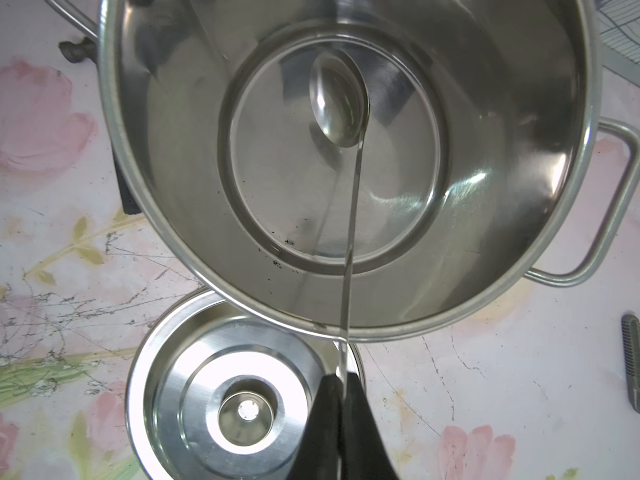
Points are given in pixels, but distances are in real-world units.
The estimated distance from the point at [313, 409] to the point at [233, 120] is 0.29 m.
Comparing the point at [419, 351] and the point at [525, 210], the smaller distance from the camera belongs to the point at [525, 210].
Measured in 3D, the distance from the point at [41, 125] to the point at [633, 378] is 0.75 m.
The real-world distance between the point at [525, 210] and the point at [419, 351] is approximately 0.21 m.
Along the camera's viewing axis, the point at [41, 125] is 0.30 m out.
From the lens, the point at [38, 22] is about 0.29 m away.
